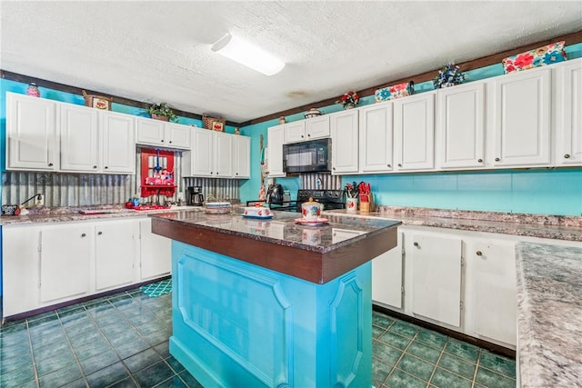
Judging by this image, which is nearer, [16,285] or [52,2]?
[52,2]

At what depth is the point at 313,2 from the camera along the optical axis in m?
1.79

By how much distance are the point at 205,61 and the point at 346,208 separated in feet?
7.56

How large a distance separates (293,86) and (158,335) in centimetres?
300

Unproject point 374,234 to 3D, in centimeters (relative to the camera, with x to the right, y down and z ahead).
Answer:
(40, 20, 128)

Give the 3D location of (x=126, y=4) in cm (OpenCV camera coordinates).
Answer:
(-113, -130, 183)

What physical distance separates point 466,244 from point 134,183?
410 cm

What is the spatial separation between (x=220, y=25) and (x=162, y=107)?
7.29ft

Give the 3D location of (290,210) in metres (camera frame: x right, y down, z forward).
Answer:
(-0.01, 0.24, 3.83)

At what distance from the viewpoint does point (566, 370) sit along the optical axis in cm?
43

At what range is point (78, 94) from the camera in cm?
333

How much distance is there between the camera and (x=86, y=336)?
89.5 inches

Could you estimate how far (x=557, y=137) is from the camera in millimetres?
2014

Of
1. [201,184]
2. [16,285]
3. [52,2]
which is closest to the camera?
[52,2]

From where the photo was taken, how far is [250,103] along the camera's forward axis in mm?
3934

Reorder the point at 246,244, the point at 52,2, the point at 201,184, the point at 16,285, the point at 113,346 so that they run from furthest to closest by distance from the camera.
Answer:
the point at 201,184
the point at 16,285
the point at 113,346
the point at 52,2
the point at 246,244

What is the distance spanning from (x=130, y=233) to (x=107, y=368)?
66.8 inches

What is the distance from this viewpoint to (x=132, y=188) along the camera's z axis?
12.5 feet

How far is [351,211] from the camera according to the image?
329 centimetres

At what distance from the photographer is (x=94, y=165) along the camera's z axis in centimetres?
323

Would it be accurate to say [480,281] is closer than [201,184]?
Yes

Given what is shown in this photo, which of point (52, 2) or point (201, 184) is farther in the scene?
point (201, 184)

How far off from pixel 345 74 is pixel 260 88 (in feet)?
3.49
